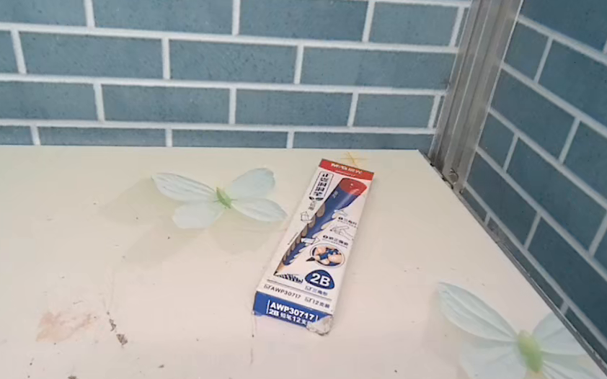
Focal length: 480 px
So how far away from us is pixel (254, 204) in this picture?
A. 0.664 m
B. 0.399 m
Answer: B
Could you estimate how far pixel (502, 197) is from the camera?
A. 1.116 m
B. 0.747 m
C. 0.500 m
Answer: C
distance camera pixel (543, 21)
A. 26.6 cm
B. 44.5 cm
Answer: B
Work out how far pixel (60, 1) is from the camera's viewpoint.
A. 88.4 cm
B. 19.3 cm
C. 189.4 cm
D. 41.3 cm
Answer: D
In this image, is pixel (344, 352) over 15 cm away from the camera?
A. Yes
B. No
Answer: A
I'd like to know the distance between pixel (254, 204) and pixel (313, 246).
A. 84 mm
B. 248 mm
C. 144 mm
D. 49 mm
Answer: A
